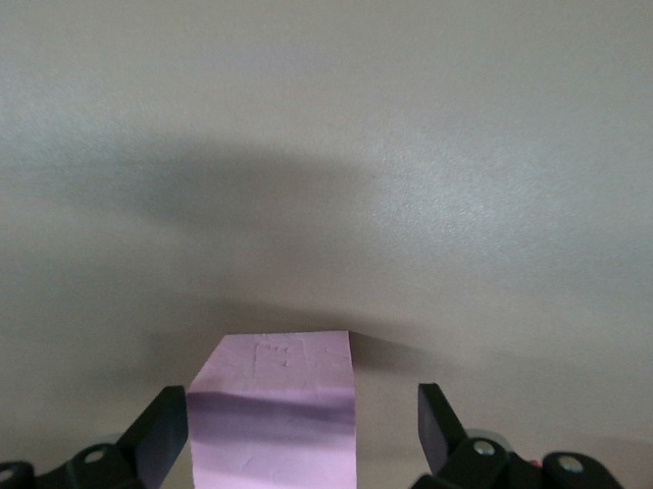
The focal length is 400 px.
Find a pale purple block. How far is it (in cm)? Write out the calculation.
Pixel: (270, 396)
Endpoints: (188, 413), (354, 409)
Apparent size = sqrt((354 - 188)**2 + (413 - 409)**2) = 166 px
Real size ~ 6.1 cm
Depth = focal length * real size / apparent size = 400 * 6.1 / 166 = 14.7 cm
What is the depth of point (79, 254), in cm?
19.6
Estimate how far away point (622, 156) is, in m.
0.184
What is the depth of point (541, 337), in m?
0.198
